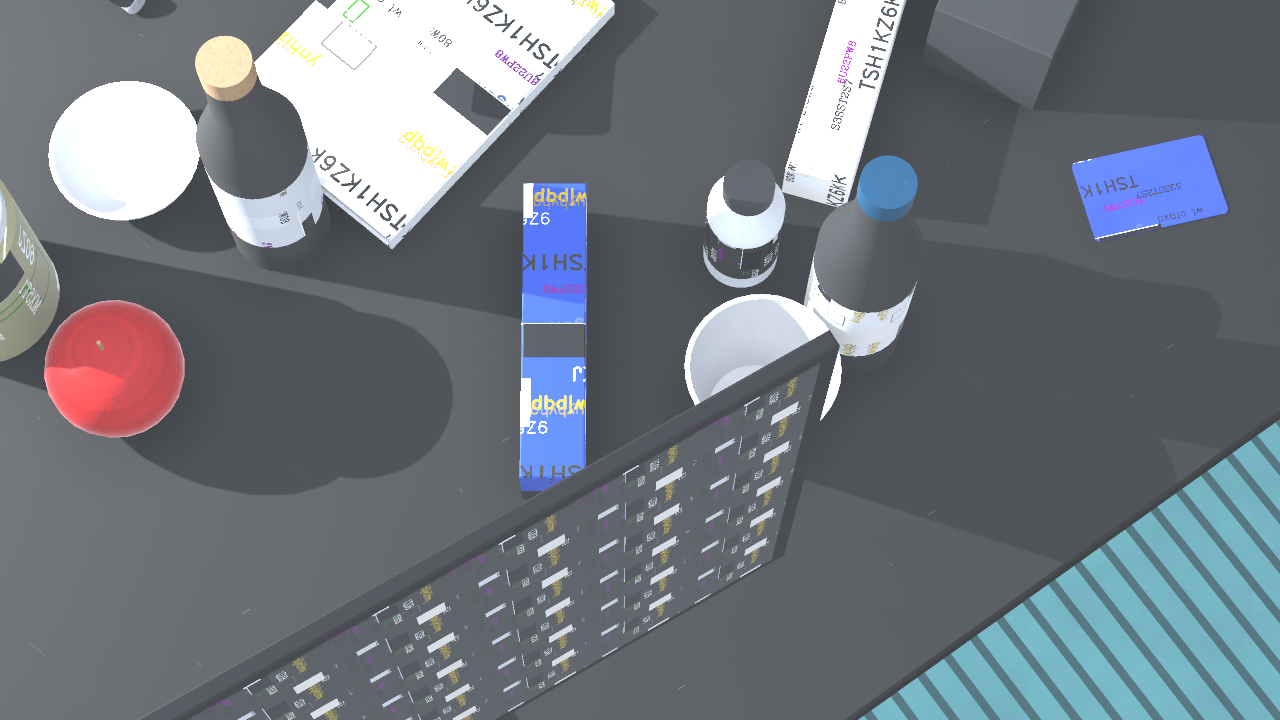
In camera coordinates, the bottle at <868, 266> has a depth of 4 feet.
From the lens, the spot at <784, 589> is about 5 feet away.
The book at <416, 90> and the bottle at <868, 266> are 1 foot apart.
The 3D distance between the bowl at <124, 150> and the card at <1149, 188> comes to 2 feet.
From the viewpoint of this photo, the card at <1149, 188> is 5 feet away.
